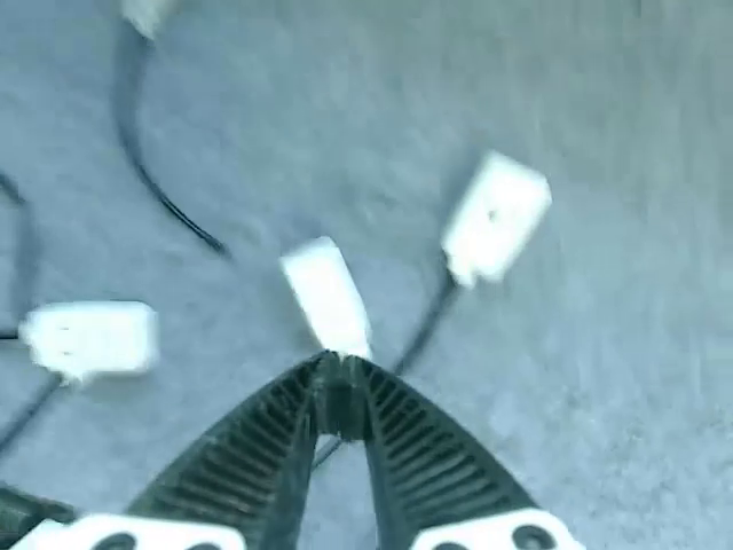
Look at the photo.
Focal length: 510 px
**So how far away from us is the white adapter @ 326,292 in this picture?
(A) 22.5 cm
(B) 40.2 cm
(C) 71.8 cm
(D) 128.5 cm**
(A)

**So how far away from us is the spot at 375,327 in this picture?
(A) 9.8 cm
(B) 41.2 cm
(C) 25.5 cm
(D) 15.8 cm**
(C)

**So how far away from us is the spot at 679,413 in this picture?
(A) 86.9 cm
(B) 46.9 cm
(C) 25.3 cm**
(C)

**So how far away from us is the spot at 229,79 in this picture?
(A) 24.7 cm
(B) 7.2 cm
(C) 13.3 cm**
(A)

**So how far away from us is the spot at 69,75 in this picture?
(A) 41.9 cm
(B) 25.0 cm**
(B)

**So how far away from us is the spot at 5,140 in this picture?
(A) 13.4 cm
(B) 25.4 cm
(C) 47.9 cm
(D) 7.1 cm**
(B)

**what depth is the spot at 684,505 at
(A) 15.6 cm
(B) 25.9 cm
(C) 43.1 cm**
(B)

